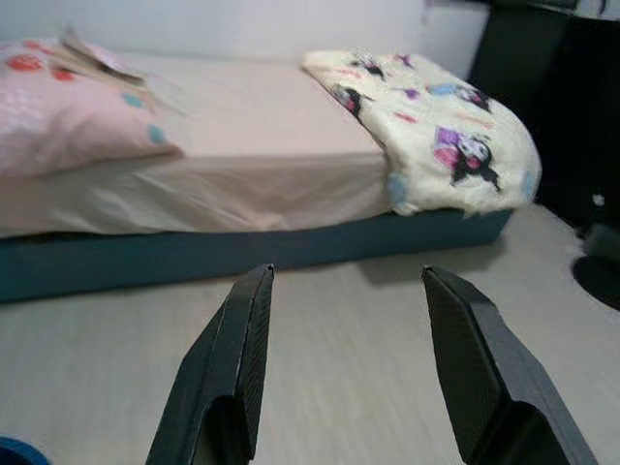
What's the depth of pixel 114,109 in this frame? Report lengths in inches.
33.3 inches

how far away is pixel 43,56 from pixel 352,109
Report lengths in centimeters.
86.0 centimeters

